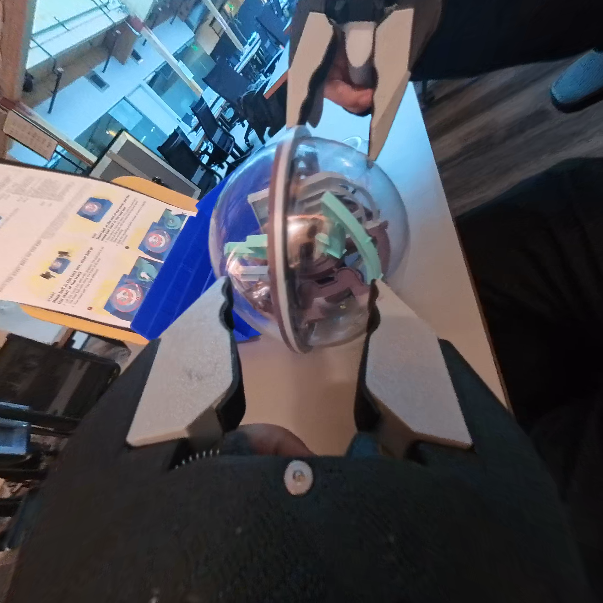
point x=260, y=11 or point x=483, y=370 in front:
point x=483, y=370
point x=189, y=275 z-depth:
47 cm
point x=373, y=363 depth estimate:
8 cm
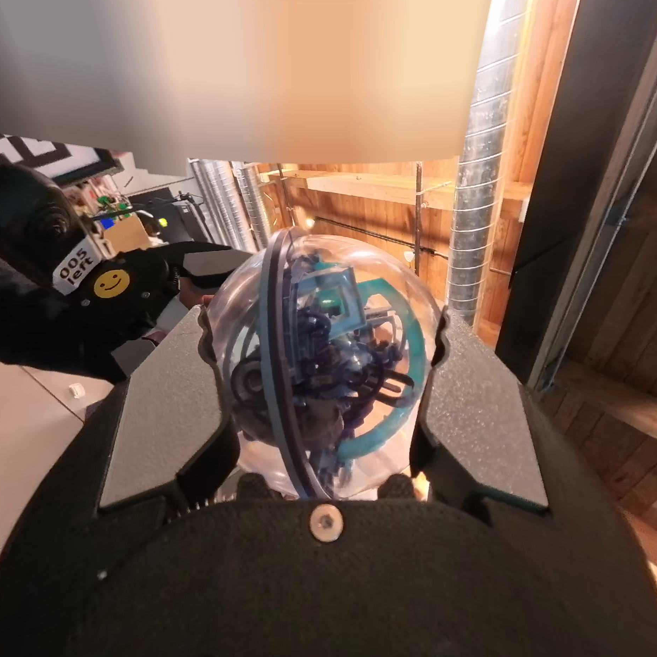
point x=497, y=102 or point x=218, y=325 in front:
point x=218, y=325
point x=184, y=348 z-depth:
10 cm
point x=568, y=390 depth estimate:
219 cm
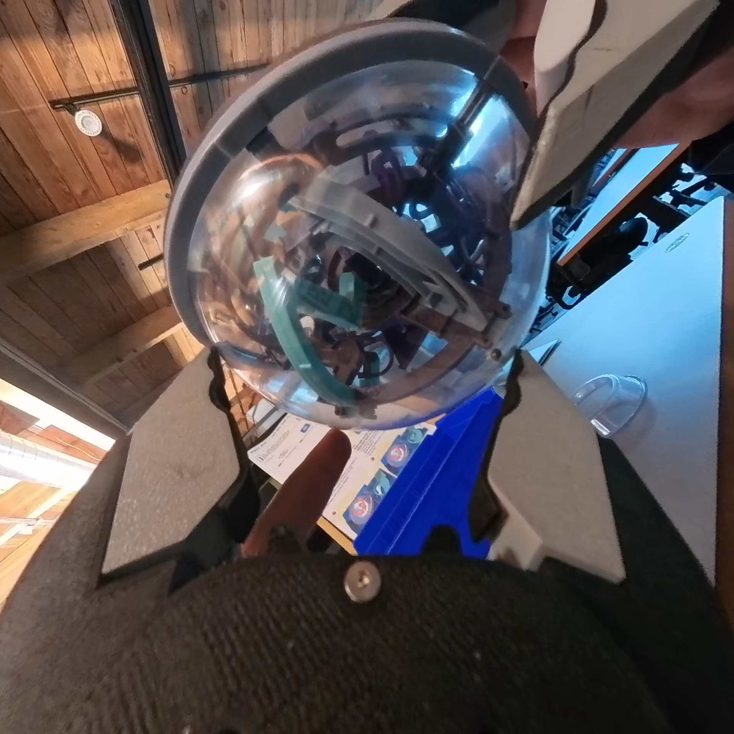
point x=262, y=351 or point x=568, y=679 in front:
point x=568, y=679
point x=642, y=398 z-depth:
32 cm
point x=14, y=323 depth estimate:
230 cm
